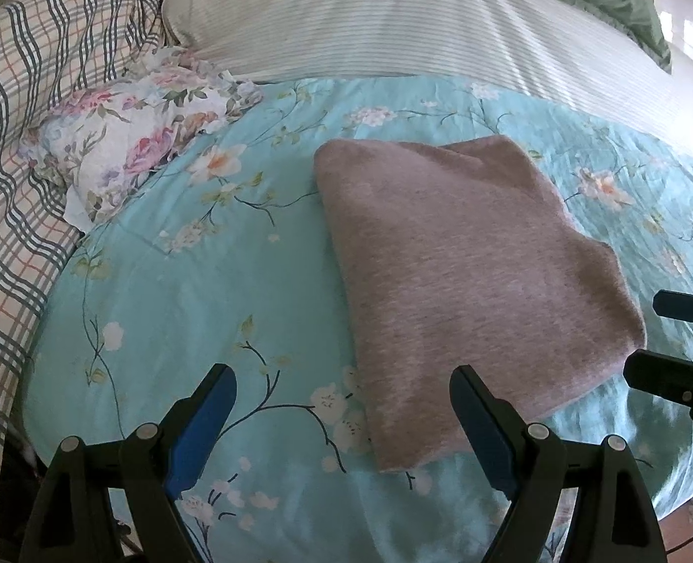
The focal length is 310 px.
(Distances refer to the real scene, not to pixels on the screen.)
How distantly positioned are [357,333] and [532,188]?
0.718 feet

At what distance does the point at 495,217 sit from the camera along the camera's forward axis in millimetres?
229

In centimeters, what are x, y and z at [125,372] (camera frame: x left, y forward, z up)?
(18.9, 20.5, -7.8)

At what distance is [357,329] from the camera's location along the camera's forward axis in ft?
0.63

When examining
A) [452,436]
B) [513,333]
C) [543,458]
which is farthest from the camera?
[513,333]

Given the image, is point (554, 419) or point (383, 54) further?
point (383, 54)

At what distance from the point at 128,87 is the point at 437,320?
60.6cm

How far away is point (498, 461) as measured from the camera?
2.75 inches

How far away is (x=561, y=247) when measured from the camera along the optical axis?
0.20 meters

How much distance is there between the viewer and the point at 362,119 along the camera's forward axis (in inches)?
16.99

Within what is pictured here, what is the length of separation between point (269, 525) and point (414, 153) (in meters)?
0.36

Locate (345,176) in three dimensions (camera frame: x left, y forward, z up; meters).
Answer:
(0.001, 0.281, 0.099)

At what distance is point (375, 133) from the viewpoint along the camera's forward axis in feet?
1.34

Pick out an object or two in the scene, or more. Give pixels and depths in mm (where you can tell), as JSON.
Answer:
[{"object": "striped pillow", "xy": [399, 19]}, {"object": "crumpled rose-print cloth", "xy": [134, 149], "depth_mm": 374}, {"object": "plaid quilt", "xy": [5, 184]}]

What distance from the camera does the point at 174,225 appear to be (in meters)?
0.33

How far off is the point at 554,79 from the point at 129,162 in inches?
32.43

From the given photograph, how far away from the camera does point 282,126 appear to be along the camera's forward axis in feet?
1.44

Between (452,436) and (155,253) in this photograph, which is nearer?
(452,436)
